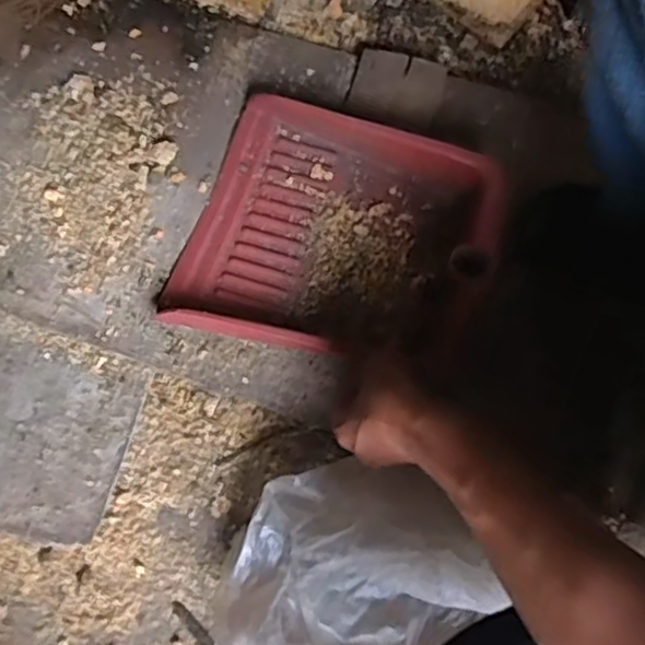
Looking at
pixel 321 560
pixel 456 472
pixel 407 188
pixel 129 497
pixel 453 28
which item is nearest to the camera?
pixel 456 472

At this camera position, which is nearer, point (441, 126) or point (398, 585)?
point (398, 585)

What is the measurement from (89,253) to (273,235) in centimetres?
18.1

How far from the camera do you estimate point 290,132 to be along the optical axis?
2.371ft

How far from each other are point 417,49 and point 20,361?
1.806ft

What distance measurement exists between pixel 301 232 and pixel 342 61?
0.234m

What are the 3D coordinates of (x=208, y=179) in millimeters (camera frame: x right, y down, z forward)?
(-119, -150, 714)

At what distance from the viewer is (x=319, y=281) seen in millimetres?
667

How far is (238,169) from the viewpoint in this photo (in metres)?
0.714

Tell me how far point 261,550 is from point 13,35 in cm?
62.0

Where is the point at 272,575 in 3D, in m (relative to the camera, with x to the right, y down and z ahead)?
(-0.039, 0.192, 0.564)

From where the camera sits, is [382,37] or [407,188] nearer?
[407,188]

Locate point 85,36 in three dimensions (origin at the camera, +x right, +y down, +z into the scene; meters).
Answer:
(-0.272, -0.329, 0.769)

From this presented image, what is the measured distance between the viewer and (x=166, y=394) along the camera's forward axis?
2.154ft

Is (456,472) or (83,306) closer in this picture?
(456,472)

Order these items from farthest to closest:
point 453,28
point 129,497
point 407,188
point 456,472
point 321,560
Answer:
point 453,28 > point 407,188 > point 129,497 > point 321,560 > point 456,472

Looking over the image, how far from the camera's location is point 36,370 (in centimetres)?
64.0

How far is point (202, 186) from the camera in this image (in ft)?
2.334

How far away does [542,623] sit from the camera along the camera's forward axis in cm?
34.2

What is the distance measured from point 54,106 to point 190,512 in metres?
0.450

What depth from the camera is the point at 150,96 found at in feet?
2.454

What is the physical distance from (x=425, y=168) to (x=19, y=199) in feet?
1.344

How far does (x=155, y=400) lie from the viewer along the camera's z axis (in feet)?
2.143
